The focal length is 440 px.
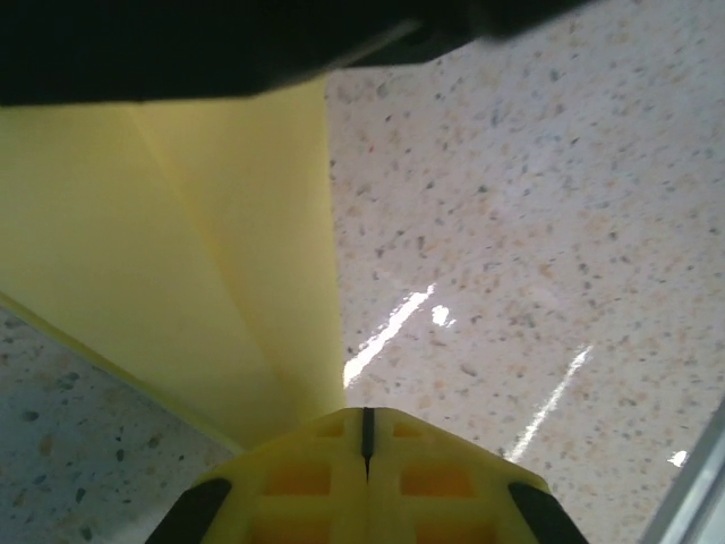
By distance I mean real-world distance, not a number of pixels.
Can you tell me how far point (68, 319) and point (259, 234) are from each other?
4.2 centimetres

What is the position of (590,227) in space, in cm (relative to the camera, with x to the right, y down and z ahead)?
(7.7, -1.5, 14.7)

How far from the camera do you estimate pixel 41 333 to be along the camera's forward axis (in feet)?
0.280

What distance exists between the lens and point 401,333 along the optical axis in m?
0.119

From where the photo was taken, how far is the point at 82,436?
0.291 feet

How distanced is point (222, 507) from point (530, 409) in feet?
0.359

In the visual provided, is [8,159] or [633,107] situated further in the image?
[633,107]

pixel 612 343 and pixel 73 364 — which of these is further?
pixel 612 343

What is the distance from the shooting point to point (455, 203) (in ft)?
0.409

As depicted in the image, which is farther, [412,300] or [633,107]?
[633,107]

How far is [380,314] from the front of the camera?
4.56 inches

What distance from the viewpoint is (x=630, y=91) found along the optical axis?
0.154m

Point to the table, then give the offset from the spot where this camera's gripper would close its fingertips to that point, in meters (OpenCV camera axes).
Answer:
[510,227], offset (0.043, -0.048, 0.040)

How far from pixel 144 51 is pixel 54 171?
0.185 ft

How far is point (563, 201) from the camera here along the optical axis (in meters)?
0.142

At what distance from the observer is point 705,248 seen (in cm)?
17.5

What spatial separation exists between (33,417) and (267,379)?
0.046m

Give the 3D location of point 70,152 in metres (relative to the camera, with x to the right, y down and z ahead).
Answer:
(-0.056, -0.023, 0.084)
